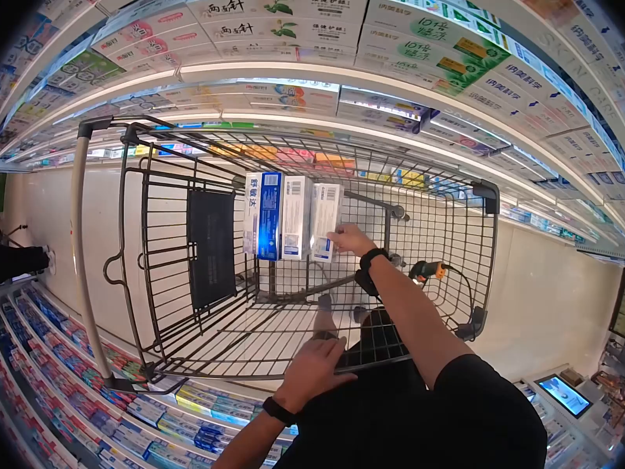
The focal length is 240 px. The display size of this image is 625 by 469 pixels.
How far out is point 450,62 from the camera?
229 millimetres

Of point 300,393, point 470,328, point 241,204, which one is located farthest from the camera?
point 241,204

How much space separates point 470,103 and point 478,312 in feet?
1.493

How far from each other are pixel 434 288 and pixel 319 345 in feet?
1.581

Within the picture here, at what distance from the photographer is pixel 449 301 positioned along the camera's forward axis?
595 mm

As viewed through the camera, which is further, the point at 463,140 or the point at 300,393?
the point at 463,140

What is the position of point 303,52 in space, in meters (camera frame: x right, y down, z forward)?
(-0.016, -0.283, 0.295)

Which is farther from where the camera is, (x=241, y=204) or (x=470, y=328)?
(x=241, y=204)

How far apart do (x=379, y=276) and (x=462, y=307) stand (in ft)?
1.042

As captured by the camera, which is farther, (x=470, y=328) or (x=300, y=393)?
(x=470, y=328)

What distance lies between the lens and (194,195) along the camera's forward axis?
46.5cm

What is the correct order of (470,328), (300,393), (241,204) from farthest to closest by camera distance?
(241,204)
(470,328)
(300,393)

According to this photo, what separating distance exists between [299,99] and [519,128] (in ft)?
1.543

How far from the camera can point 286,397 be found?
1.081 ft

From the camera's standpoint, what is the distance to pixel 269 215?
24.11 inches

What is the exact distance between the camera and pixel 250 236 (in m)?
0.643

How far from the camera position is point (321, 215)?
603mm

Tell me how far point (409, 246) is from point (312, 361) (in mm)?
987

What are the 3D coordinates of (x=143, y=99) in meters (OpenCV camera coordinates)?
(-0.450, -0.362, 0.444)

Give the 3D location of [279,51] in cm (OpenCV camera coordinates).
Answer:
(-5.4, -28.8, 29.5)

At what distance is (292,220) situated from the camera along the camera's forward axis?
0.623 m

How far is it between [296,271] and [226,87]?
1.843 ft

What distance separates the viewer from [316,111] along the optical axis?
526mm
